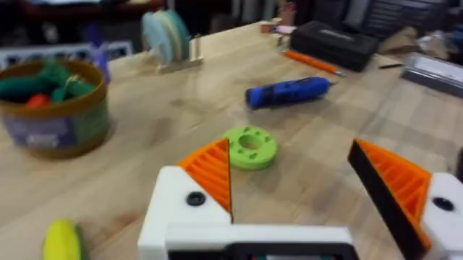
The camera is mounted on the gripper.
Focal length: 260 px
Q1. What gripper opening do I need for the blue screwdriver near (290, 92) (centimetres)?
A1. I'd put it at 4.8 cm.

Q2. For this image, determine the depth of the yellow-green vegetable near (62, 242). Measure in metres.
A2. Its depth is about 0.253 m.

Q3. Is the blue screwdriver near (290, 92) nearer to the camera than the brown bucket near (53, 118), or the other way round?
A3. Going with the brown bucket.

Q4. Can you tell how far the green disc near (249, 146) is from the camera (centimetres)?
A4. It's 43.6 cm away.

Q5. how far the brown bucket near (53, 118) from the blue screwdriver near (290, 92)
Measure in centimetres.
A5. Approximately 41.1 cm.

